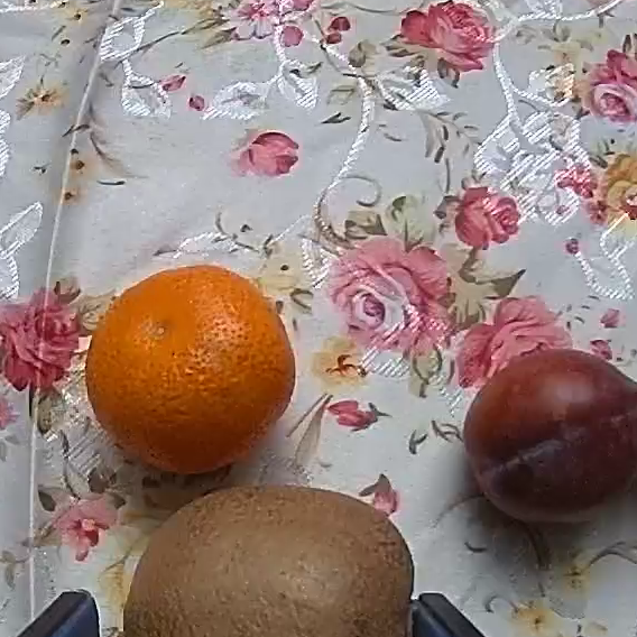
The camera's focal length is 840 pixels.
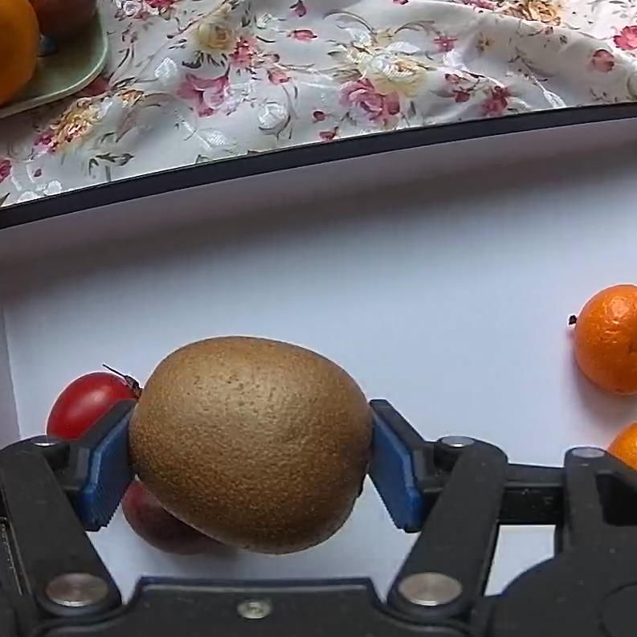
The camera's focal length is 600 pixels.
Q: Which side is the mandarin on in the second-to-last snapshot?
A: left
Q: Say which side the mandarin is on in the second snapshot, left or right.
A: right
